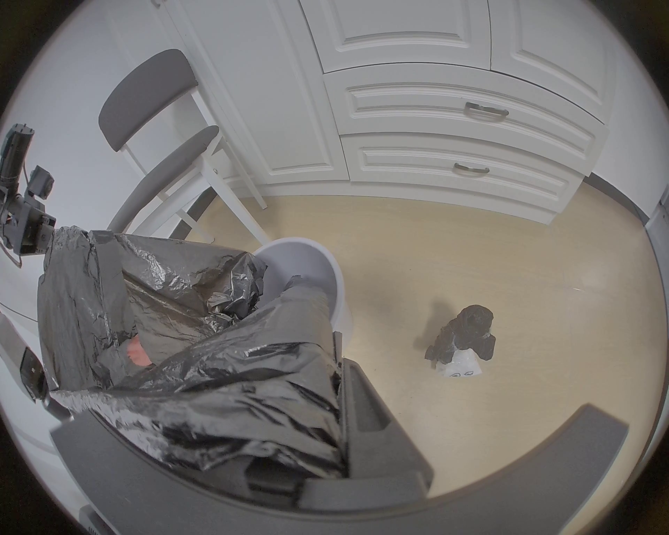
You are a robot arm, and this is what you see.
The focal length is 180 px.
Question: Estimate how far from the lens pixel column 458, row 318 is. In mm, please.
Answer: Approximately 292 mm.

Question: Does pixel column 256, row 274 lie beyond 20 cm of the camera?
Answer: Yes.

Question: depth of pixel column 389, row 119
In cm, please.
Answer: Approximately 38.4 cm.

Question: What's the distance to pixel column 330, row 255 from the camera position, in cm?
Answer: Approximately 28.9 cm.

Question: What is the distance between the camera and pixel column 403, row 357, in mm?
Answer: Approximately 391 mm.

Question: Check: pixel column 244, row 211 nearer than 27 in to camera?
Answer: Yes.

